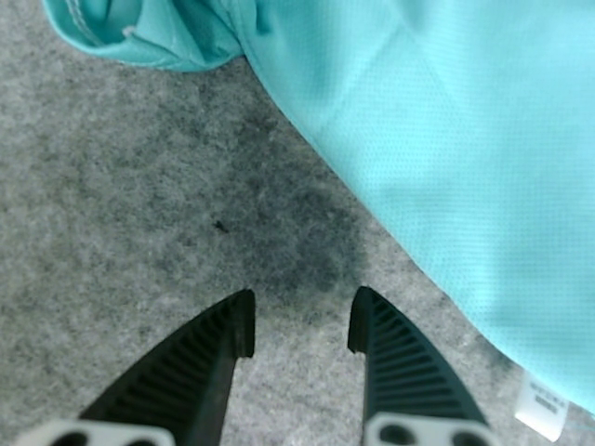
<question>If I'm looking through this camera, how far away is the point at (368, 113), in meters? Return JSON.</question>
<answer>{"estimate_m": 0.132}</answer>
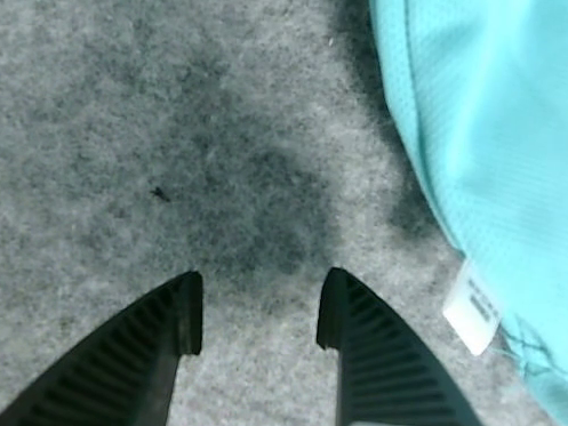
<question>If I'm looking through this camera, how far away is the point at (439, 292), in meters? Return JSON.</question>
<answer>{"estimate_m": 0.145}</answer>
